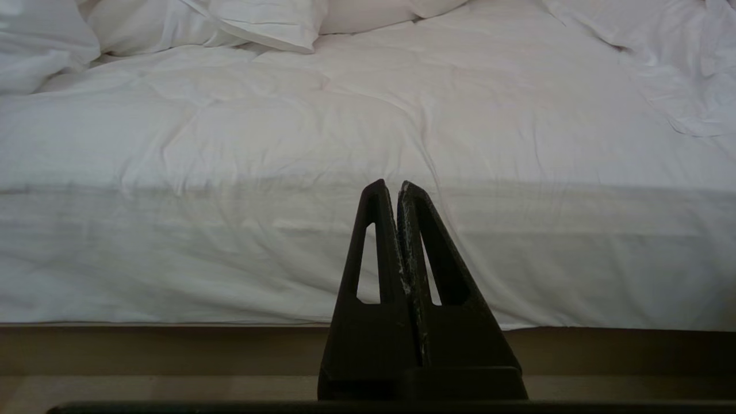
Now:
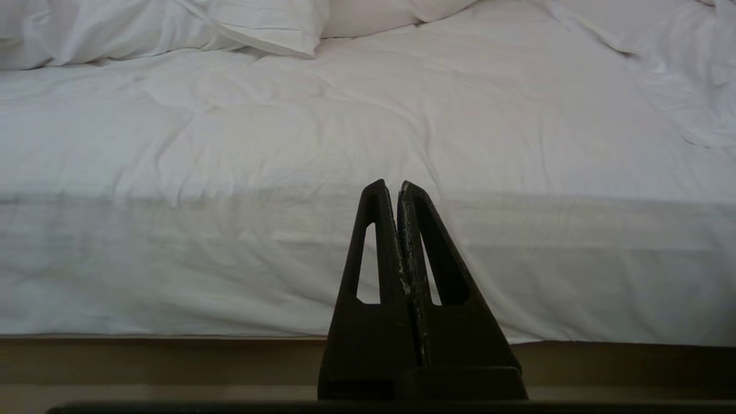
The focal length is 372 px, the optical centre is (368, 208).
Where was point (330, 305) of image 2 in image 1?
[331, 293]
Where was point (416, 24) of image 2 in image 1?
[414, 20]
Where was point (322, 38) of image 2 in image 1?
[321, 33]
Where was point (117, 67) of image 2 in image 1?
[121, 63]
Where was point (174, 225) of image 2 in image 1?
[179, 213]
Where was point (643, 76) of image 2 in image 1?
[635, 68]
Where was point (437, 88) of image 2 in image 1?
[433, 82]
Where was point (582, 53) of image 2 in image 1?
[577, 47]
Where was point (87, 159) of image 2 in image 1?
[94, 150]
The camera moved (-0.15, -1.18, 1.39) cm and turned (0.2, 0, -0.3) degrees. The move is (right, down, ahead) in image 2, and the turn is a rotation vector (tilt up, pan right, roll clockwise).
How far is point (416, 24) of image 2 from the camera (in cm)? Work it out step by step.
In image 1: (414, 20)
Lens distortion: small
Without the rotation = (414, 20) rotated by (-0.2, 0, 0.3) degrees = (415, 22)
Disparity in y = 22 - 24 = -2 px, too small to triangulate
Depth ~ 87.6 cm
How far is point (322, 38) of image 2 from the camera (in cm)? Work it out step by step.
In image 1: (321, 33)
Lens distortion: small
Without the rotation = (321, 33) rotated by (-0.2, 0, 0.3) degrees = (322, 34)
Disparity in y = 34 - 38 = -4 px, too small to triangulate
Depth ~ 76.7 cm
